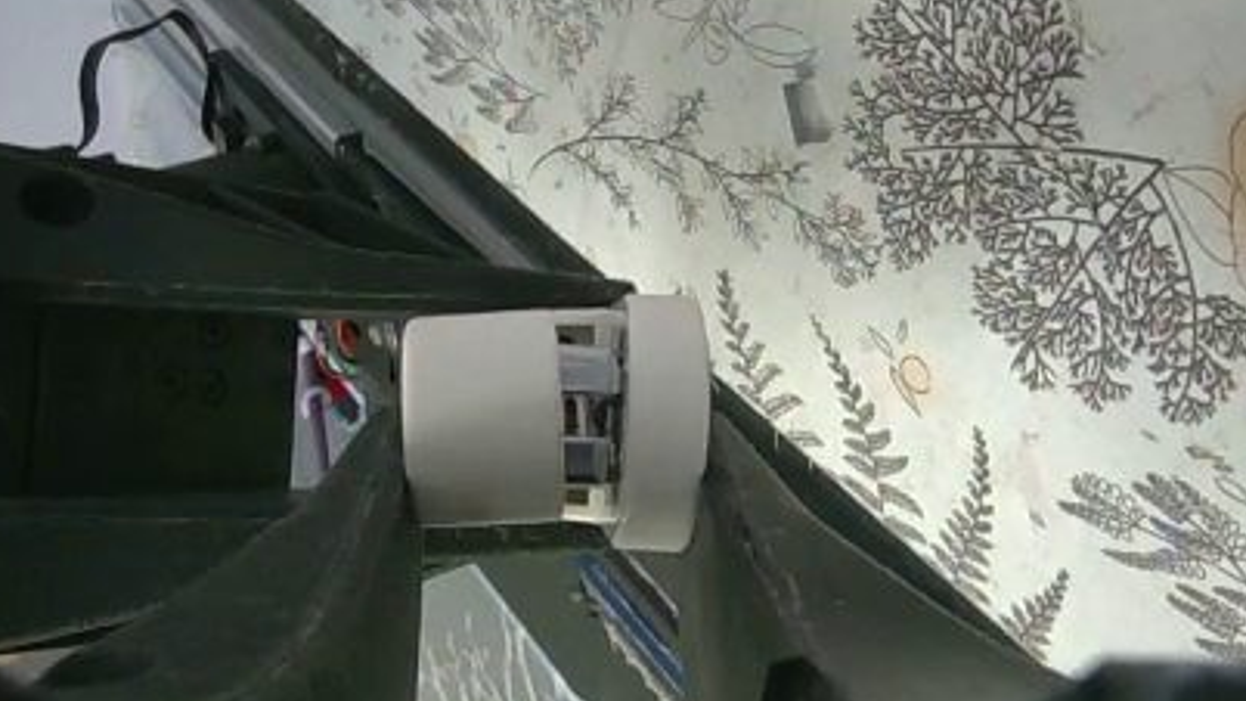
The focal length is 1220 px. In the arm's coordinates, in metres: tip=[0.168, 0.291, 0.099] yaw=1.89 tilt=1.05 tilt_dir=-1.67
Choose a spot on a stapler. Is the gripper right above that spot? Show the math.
Stapler: pixel (509, 426)
Spot straight below the gripper: (1063, 248)
Gap right in the picture ≈ 0.012 m, after correcting for the viewing angle (in raw pixels, the point is left of the landing spot)
Gap up in the picture ≈ 0.014 m, after correcting for the viewing angle (in raw pixels, the point is below the landing spot)
Picture right, in the arm's axes = (cos(yaw), sin(yaw)) = (cos(1.89), sin(1.89)) = (-0.314, 0.949)
Picture up, in the arm's axes = (-sin(yaw), cos(yaw)) = (-0.949, -0.314)
Move = gap right × picture right + gap up × picture up = 0.012 × (-0.314, 0.949) + 0.014 × (-0.949, -0.314) = (-0.017, 0.007) m
Target = tip + move = (0.168, 0.291) + (-0.017, 0.007) = (0.151, 0.298) m
Length of the move = √((-0.017)² + 0.007²) = 0.018 m
Lined up (within 0.02 m)? 0.018 < 0.02, so yes
